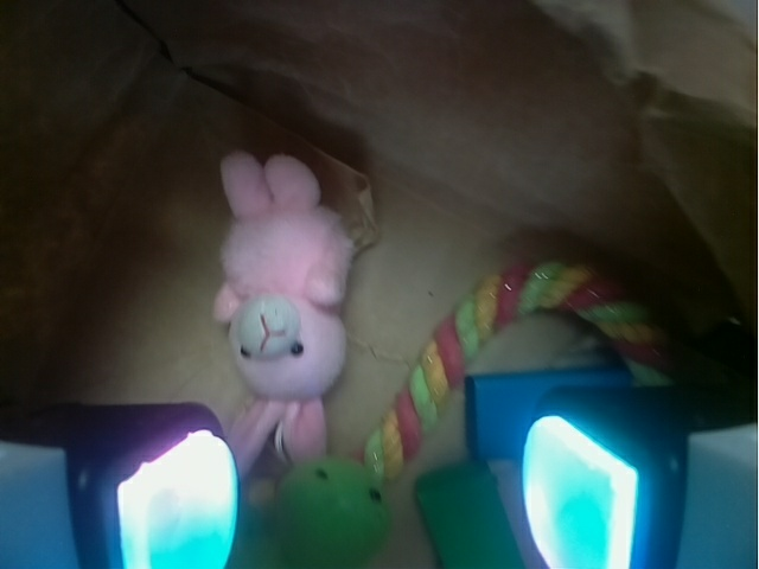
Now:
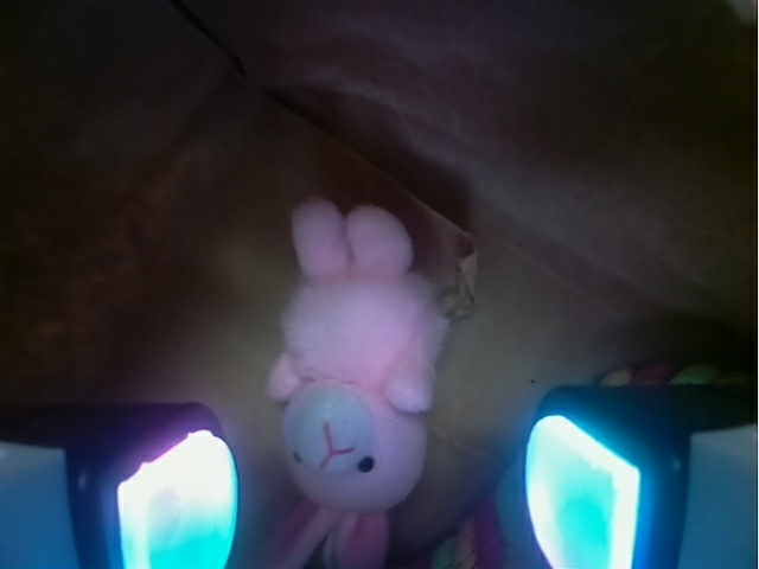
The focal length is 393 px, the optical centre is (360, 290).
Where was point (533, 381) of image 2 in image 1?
[430, 293]
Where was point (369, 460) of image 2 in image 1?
[299, 346]
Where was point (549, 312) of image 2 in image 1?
[437, 237]
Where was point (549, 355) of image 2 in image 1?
[440, 271]
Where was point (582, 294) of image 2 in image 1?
[460, 220]
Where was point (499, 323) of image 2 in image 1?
[399, 249]
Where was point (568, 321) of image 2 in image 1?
[452, 243]
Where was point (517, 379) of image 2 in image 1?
[418, 293]
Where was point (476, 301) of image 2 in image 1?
[379, 234]
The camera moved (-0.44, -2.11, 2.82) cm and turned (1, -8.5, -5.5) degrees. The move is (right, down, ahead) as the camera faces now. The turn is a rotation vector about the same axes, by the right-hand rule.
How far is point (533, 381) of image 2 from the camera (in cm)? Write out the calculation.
Match in image 1: (430, 293)
Lens distortion: small
Without the rotation = (430, 293) rotated by (-1, 8.5, 5.5) degrees = (491, 310)
Shift in y = 310 − 381 = -71 px
Pixels from centre = 310 − 290 = 20 px
Depth = (focal length × move down − pixels from centre × move ahead) / shift = (393 × (-2.11) − 20 × 2.82) / (-71) = (-829.23 − 56.4) / (-71) = -885.63 / (-71) = 12.5 cm
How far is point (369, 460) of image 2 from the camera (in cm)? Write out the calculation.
Match in image 1: (299, 346)
Lens distortion: small
Without the rotation = (299, 346) rotated by (-1, 8.5, 5.5) degrees = (352, 349)
Shift in y = 349 − 460 = -111 px
Pixels from centre = 349 − 290 = 59 px
Depth = (focal length × move down − pixels from centre × move ahead) / shift = (393 × (-2.11) − 59 × 2.82) / (-111) = (-829.23 − 166.38) / (-111) = -995.61 / (-111) = 9.0 cm
